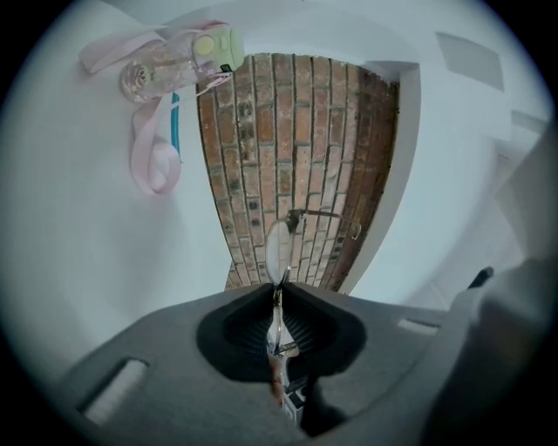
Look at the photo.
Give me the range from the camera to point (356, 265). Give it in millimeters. The range from the camera to point (356, 265) is 703 mm.
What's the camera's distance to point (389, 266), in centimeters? The distance from the camera to point (389, 266) is 58.0 cm.
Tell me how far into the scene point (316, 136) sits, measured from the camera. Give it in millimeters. Measured from the camera, point (316, 136) is 377 mm away.
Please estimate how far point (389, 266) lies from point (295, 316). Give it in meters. The Euclidean distance from point (389, 266) to point (295, 316) measures 0.790 m.
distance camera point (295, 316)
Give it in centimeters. Point (295, 316) sits 8.3 cm from the camera.
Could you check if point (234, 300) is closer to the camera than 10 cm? yep
